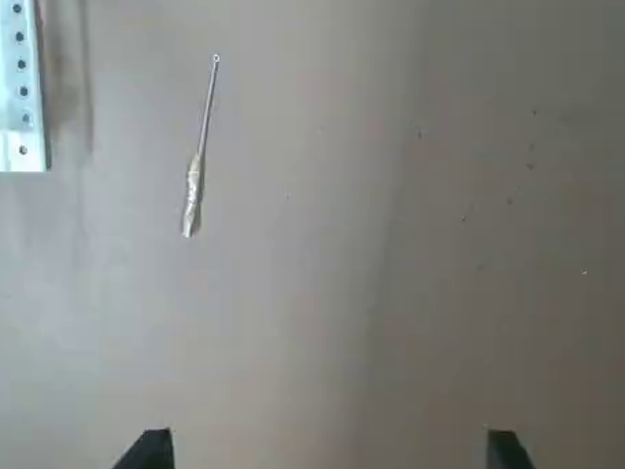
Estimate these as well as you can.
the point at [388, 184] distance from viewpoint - 567mm
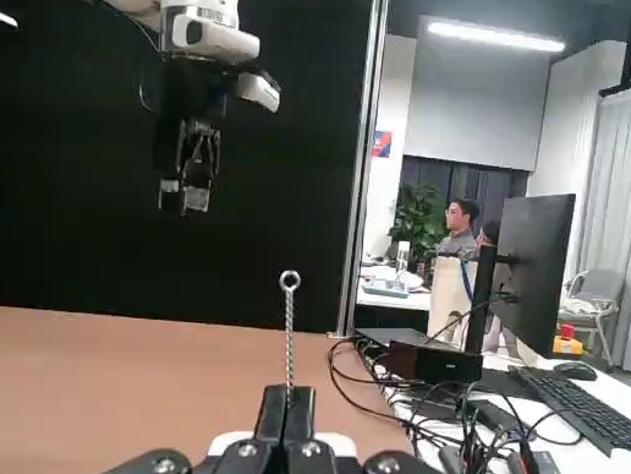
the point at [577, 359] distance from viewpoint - 1445mm
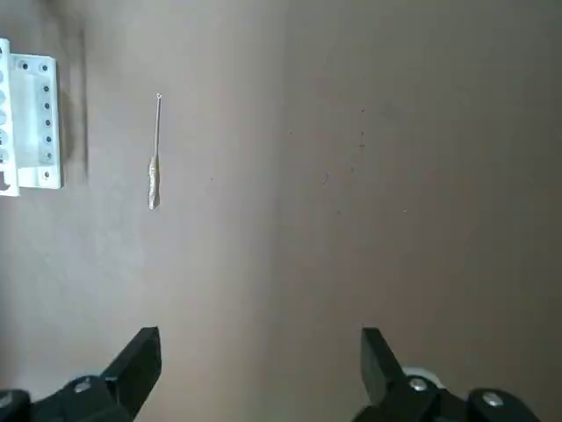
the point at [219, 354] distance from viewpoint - 647mm
